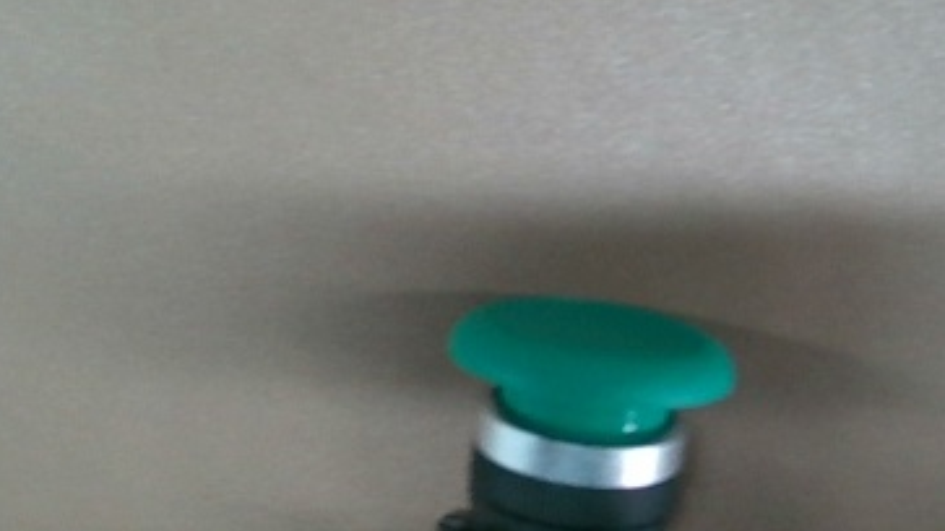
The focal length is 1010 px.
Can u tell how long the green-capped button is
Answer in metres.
0.038 meters
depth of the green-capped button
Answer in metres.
0.130 meters
